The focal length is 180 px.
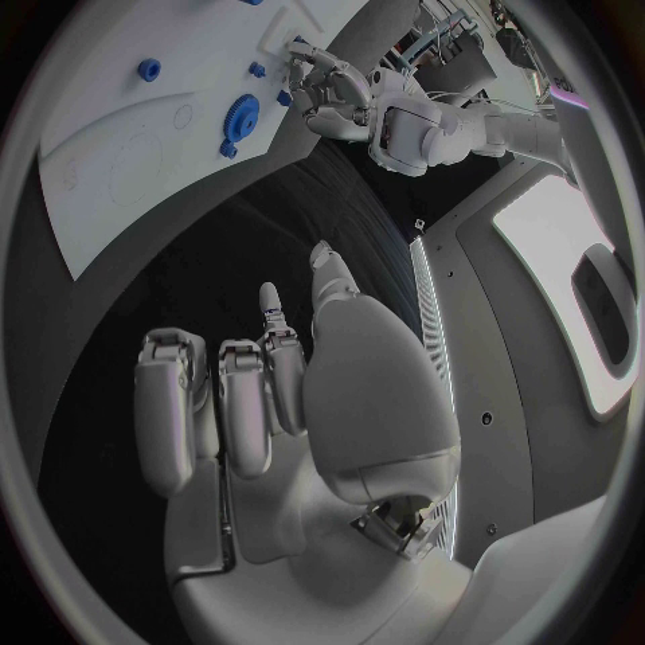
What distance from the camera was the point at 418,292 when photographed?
7.020 feet

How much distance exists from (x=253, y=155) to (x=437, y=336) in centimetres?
190.7

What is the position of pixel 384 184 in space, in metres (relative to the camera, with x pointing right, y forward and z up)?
(1.054, 2.399, 1.717)

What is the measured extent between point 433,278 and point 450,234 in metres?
0.701

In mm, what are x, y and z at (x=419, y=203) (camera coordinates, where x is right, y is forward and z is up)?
(1654, 2410, 1537)

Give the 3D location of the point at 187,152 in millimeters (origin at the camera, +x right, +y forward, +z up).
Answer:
(-155, 146, 163)

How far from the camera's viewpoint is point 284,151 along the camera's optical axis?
1.434 feet

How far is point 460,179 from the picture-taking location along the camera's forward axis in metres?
1.957

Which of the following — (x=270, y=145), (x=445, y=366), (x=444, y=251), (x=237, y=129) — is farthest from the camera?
(x=444, y=251)

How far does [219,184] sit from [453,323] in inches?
77.09

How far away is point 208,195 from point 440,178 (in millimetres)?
3198

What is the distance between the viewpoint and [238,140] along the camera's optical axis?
0.663ft

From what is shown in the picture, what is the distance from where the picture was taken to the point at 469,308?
54.59 inches

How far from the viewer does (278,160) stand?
45.2 centimetres

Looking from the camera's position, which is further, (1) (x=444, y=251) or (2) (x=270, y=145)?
(1) (x=444, y=251)

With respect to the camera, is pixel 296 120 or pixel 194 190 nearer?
pixel 194 190

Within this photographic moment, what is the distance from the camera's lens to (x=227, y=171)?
0.270m

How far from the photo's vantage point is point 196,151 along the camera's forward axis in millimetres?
159

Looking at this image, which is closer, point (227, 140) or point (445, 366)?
point (227, 140)

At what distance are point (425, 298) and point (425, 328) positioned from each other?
0.385 metres

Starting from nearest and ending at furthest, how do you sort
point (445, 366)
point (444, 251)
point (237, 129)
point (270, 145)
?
1. point (237, 129)
2. point (270, 145)
3. point (445, 366)
4. point (444, 251)

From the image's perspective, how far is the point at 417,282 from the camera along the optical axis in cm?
225.4

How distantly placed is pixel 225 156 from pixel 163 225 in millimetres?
122
